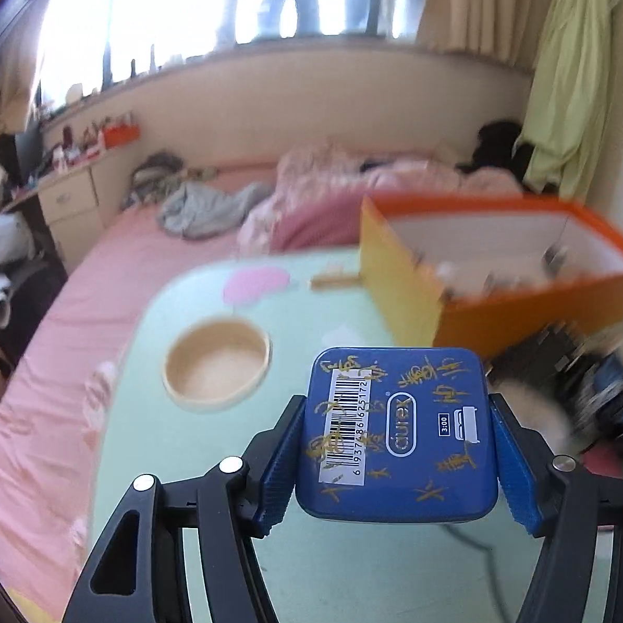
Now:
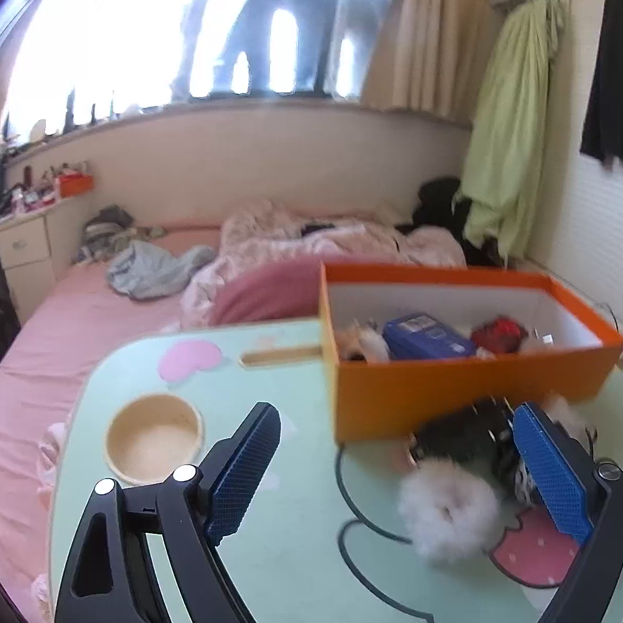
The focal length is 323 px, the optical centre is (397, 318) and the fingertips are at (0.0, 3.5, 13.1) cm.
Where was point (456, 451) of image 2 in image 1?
[530, 378]
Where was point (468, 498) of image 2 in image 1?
[541, 424]
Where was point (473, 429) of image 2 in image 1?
[542, 357]
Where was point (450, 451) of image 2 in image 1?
[524, 378]
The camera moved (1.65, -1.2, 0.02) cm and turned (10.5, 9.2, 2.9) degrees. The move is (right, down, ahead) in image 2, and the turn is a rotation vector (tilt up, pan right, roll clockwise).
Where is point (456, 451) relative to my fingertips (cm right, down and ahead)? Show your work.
Match in image 1: (530, 378)
Lens distortion: too large to triangulate
Estimated depth ≈ 16.7 cm
Right of the camera ≈ 3.3 cm
Down from the camera ≈ 7.4 cm
Offset = (right, down, depth) − fingertips = (3.3, 7.4, 16.7) − (0.0, 3.5, 13.1) = (3.3, 3.9, 3.6) cm
Is that point where the fingertips would close? no
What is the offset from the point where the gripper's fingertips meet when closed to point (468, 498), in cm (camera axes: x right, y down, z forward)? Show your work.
Match in image 1: (541, 424)
Lens distortion: too large to triangulate
Estimated depth ≈ 13.6 cm
Right of the camera ≈ 3.5 cm
Down from the camera ≈ 8.7 cm
Offset = (right, down, depth) − fingertips = (3.5, 8.7, 13.6) − (0.0, 3.5, 13.1) = (3.5, 5.2, 0.5) cm
Is that point where the fingertips would close? no
